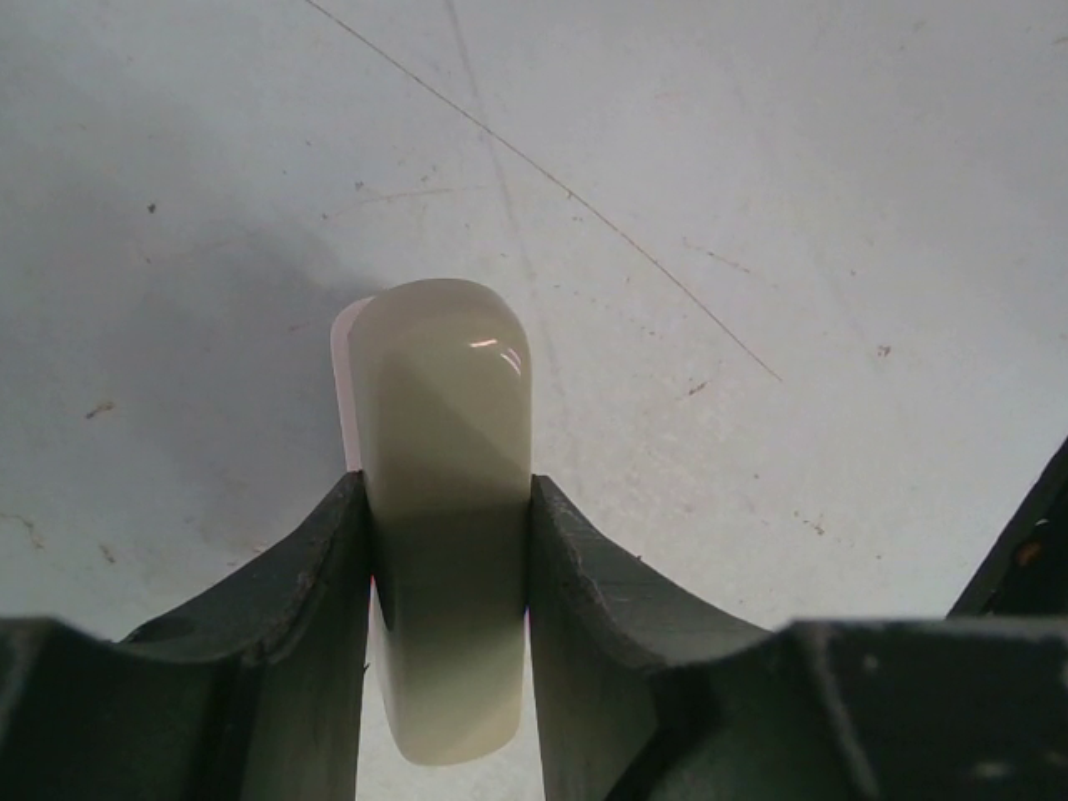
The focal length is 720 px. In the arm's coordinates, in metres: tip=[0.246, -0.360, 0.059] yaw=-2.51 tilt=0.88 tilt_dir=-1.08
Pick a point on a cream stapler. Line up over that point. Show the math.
Cream stapler: pixel (439, 384)
Where the gripper would land: (450, 488)
Error right in the image: about -0.007 m
Error up in the image: about 0.021 m
Image right, in the arm's axes = (cos(yaw), sin(yaw)) = (cos(-2.51), sin(-2.51)) = (-0.807, -0.590)
Image up, in the arm's axes = (-sin(yaw), cos(yaw)) = (0.590, -0.807)
Move = error right * image right + error up * image up = -0.007 * (-0.807, -0.590) + 0.021 * (0.590, -0.807) = (0.018, -0.013) m
New position = tip + move = (0.246, -0.360) + (0.018, -0.013) = (0.264, -0.373) m
Distance to move = sqrt(0.018^2 + (-0.013)^2) = 0.022 m
Lined up before moving (within 0.02 m)? 0.022 >= 0.02, so no
